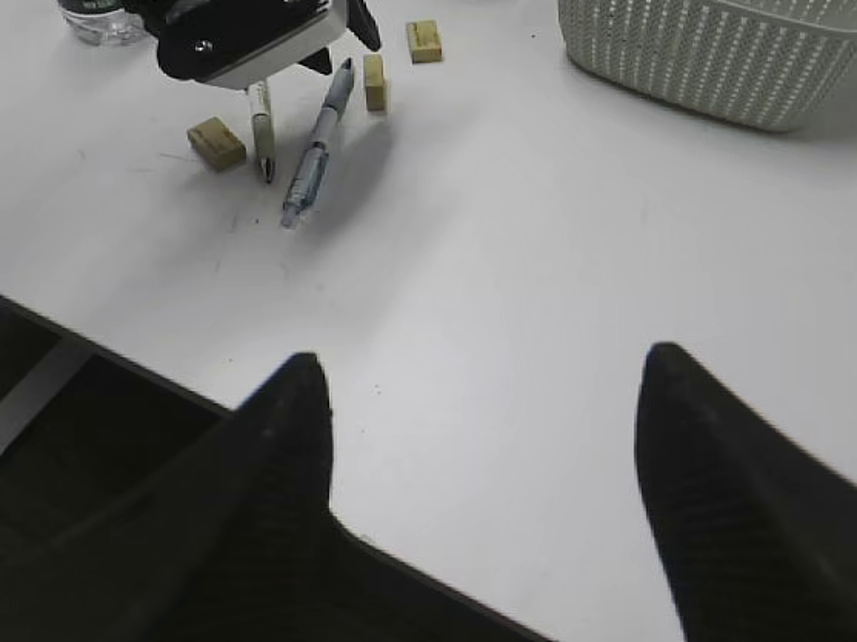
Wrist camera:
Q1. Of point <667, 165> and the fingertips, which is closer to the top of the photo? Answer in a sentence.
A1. Point <667, 165> is closer to the top edge than the fingertips.

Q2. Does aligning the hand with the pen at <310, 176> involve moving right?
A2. No

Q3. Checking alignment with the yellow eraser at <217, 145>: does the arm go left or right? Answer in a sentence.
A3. For alignment with the yellow eraser at <217, 145>, the direction of travel is left.

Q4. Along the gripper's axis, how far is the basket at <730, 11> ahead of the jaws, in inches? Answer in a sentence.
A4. The remaining forward travel before the fingers are even with the basket at <730, 11> is 13.2 inches.

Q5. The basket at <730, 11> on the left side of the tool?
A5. No

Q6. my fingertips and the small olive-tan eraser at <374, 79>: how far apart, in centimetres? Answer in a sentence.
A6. From the fingertips, the distance to the small olive-tan eraser at <374, 79> comes to 38.7 centimetres.

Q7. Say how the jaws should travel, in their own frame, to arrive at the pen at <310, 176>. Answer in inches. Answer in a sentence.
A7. In the end effector's own frame, reaching the pen at <310, 176> takes a move of 3.9 inches to the left, 2.9 inches down and 12.7 inches forward.

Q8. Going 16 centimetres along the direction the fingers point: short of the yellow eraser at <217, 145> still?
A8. Yes

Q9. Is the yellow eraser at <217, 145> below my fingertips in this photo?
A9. No.

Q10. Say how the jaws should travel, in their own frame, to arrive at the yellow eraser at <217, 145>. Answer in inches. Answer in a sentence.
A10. The TCP reaches the yellow eraser at <217, 145> after a tool-frame translation of 6.1 inches to the left, 2.4 inches down and 13.3 inches forward.

